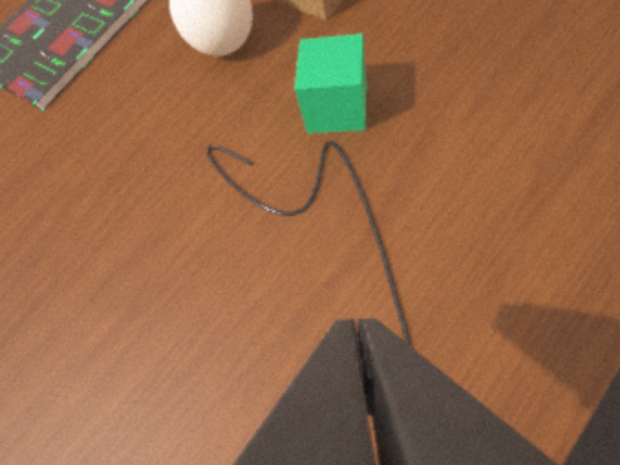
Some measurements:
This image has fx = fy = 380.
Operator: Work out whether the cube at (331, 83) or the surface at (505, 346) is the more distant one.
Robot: The cube at (331, 83).
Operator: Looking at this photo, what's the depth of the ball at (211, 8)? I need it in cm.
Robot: Around 31.9 centimeters.
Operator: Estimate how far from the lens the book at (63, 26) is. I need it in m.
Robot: Around 0.422 meters.
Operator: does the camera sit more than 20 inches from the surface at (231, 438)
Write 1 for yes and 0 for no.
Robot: 0
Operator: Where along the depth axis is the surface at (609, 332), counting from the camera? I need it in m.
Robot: Around 0.210 meters.
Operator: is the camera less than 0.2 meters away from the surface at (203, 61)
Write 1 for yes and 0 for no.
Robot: 0
